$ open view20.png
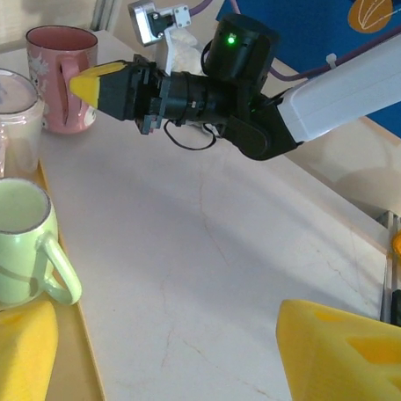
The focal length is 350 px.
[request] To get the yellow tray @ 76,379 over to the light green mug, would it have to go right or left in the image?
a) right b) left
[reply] b
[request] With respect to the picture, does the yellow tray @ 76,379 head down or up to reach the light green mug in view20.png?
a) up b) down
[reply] a
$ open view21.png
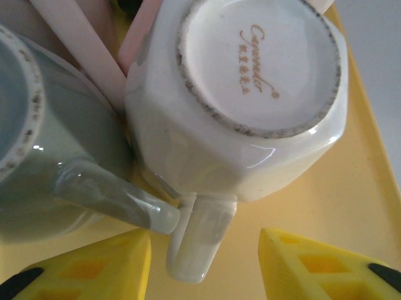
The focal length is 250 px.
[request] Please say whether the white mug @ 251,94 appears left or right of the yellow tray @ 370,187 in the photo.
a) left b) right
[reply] a
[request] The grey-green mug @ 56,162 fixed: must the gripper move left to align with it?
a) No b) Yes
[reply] b
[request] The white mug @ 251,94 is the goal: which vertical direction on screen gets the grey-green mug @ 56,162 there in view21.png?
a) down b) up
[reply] b
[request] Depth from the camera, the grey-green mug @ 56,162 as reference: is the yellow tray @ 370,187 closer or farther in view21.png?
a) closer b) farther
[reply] b
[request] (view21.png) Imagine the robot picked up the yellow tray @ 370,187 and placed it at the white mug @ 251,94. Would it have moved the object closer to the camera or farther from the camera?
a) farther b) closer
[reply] b
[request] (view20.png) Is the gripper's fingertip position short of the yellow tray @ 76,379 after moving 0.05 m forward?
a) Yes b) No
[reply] a
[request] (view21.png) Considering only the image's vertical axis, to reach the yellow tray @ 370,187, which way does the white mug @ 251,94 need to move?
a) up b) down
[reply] b
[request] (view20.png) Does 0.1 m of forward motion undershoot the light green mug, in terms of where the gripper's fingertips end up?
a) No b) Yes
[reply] b
